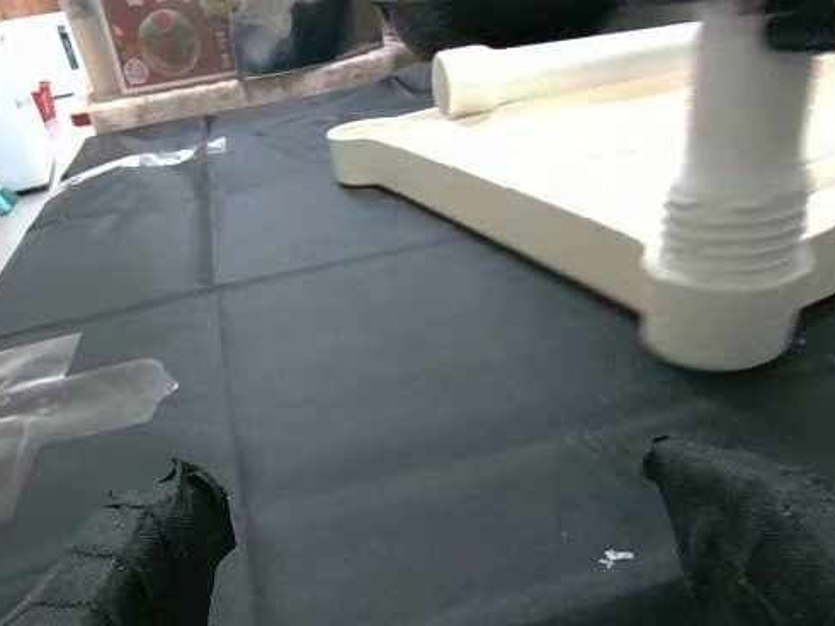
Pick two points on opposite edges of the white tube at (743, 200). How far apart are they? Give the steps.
Real size: about 10.0 cm
Edge pixels: (703, 368), (779, 53)
Apparent size = sqrt((779 - 703)^2 + (368 - 53)^2) = 324 px
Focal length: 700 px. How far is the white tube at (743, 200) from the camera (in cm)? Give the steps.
Distance from the camera = focal length * real size / apparent size = 700 * 10.0 / 324 = 21.6 cm
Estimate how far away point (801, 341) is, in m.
0.255
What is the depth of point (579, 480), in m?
0.212
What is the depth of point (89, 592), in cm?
6.7
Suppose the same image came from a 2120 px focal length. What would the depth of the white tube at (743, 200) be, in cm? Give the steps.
Distance from the camera = focal length * real size / apparent size = 2120 * 10.0 / 324 = 65.4 cm
